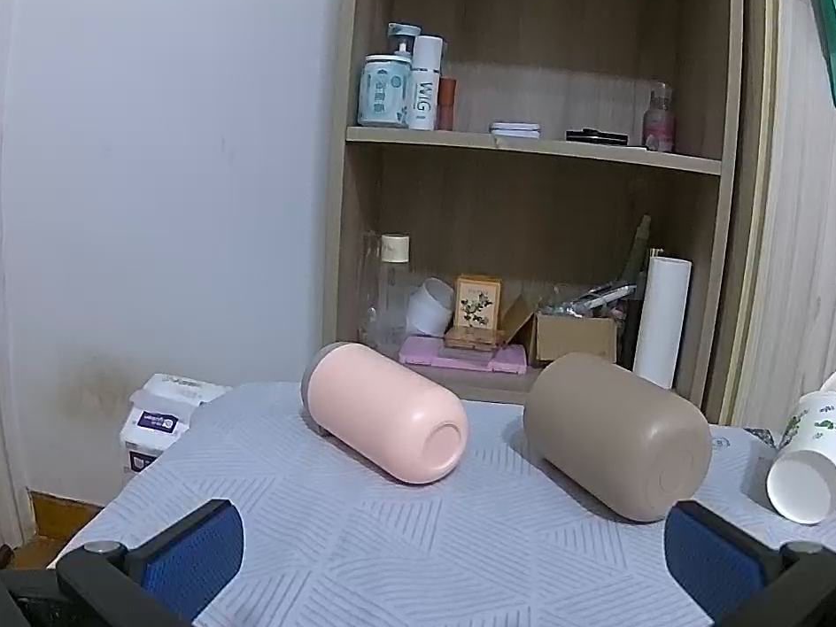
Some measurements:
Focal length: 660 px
Operator: Which side of the white patterned paper cup at (x=817, y=457), right or left in the camera view, faces away from the pink cup at (x=390, y=417)?
A) right
B) left
Robot: A
Operator: For a grab at the centre of this view, which way should the robot correct to get the tissue pack, left or right?
A) right
B) left
Robot: B
Operator: Of the tissue pack or the taupe cup at (x=621, y=437), which would a right-moving sweep hit last?
A) the tissue pack
B) the taupe cup
Robot: B
Operator: If the pink cup at (x=390, y=417) were knocked directly away from the white patterned paper cup at (x=817, y=457), would it slide toward the left or right edge of the picture?
A) left
B) right
Robot: A
Operator: Assuming the tissue pack and the pink cup at (x=390, y=417) were identical in real size, which would cover more pixels, the tissue pack or the pink cup at (x=390, y=417)?
A) the tissue pack
B) the pink cup
Robot: B
Operator: When rendering a z-buffer whose values increase with distance from the camera, which has the smaller value, the pink cup at (x=390, y=417) or the tissue pack?
A) the pink cup
B) the tissue pack
Robot: A
